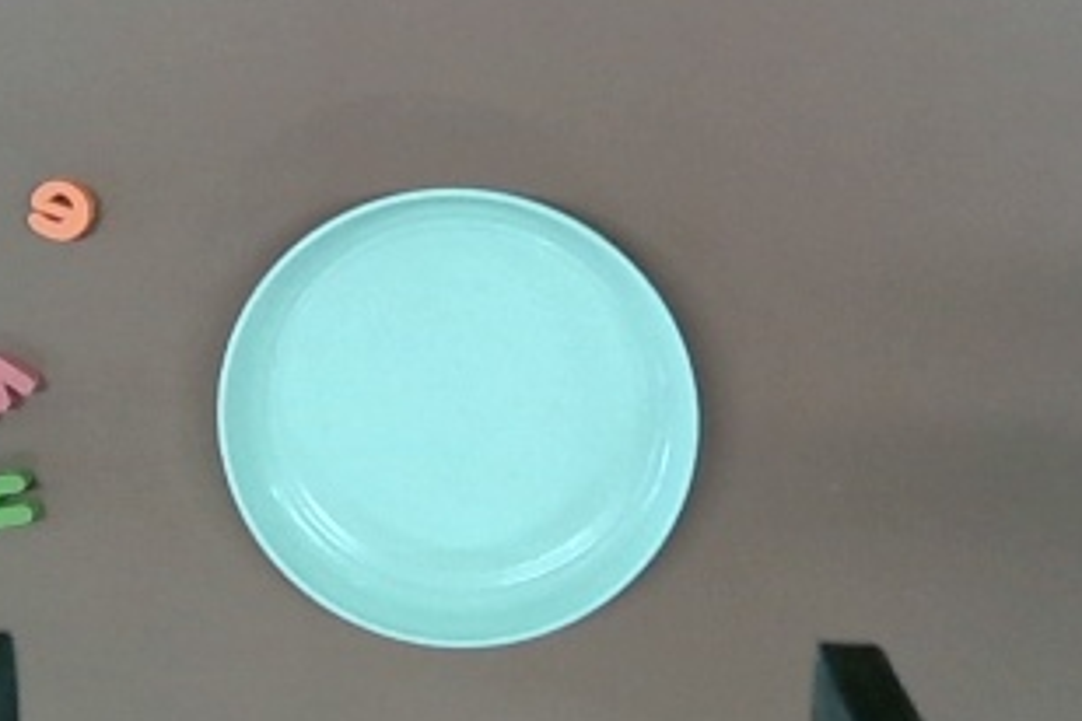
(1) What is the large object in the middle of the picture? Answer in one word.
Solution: Plate
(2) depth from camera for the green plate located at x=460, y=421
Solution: 57.8 cm
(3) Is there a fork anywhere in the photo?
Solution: No, there is no fork.
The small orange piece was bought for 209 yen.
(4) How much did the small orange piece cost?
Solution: The small orange piece cost 209 yen.
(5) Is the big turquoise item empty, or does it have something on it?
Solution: The big turquoise item is empty.
